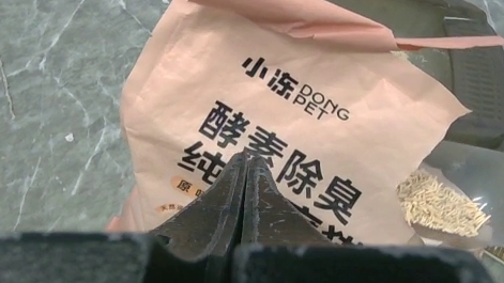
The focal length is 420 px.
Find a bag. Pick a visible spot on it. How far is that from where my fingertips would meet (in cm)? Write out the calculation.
Where the fingertips would meet: pixel (250, 164), depth ≈ 14.9 cm
Bag: pixel (255, 64), depth ≈ 22.8 cm
Forward = object depth − fingertip depth = 22.8 − 14.9 = 7.9 cm
Right of the fingertips ≈ -0.1 cm
Down from the fingertips ≈ -4.5 cm
Straight-line distance = √(forward² + right² + down²) = √(7.9² + (-0.1)² + (-4.5)²) = 9.1 cm
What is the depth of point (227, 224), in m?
0.085
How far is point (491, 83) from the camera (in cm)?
47.3
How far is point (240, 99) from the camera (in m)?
0.234
